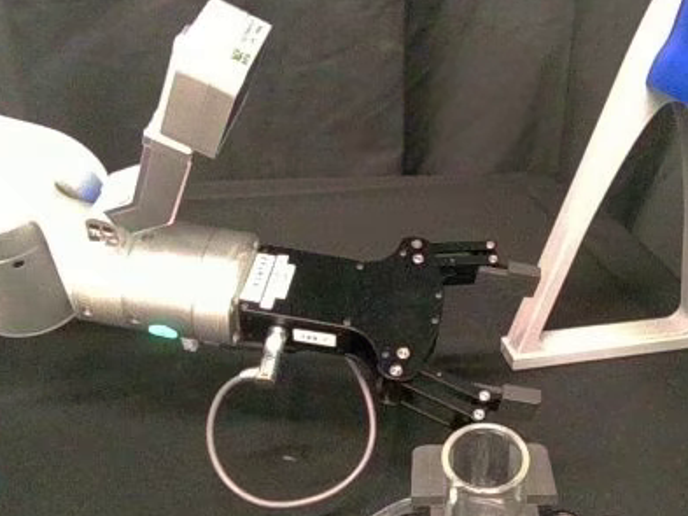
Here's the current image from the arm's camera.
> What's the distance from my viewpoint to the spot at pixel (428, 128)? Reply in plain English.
Seen from the camera, the spot at pixel (428, 128) lies at a depth of 30.9 in.
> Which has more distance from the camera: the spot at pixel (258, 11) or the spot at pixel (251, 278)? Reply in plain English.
Seen from the camera, of the spot at pixel (251, 278) and the spot at pixel (258, 11) the further one is the spot at pixel (258, 11).
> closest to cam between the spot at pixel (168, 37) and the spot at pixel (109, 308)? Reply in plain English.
When the spot at pixel (168, 37) and the spot at pixel (109, 308) are compared by distance to the camera, the closer is the spot at pixel (109, 308).
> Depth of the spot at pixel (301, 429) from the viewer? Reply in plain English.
The distance between the lens and the spot at pixel (301, 429) is 17.0 in.
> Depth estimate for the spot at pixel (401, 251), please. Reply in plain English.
The spot at pixel (401, 251) is at a depth of 14.4 in.
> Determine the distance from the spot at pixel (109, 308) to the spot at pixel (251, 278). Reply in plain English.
The Euclidean distance from the spot at pixel (109, 308) to the spot at pixel (251, 278) measures 2.6 in.
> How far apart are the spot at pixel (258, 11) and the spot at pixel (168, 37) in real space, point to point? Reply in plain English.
The spot at pixel (168, 37) lies at a distance from the spot at pixel (258, 11) of about 3.7 in.
